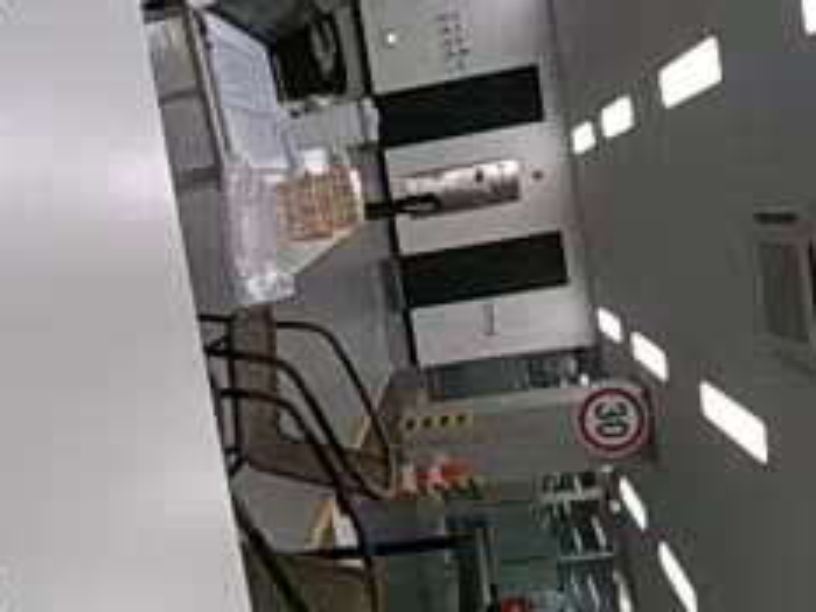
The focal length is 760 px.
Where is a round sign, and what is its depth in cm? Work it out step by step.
Location: (611, 410)
Edges: (614, 382), (614, 456)
Size in pixels = 456 − 382 = 74 px
Real size ≈ 47.3 cm
Distance = focal length × real size ÷ size in pixels = 760 × 47.3 ÷ 74 = 485.8 cm
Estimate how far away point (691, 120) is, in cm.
528.1
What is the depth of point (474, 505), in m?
11.17
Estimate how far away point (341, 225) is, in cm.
133.6
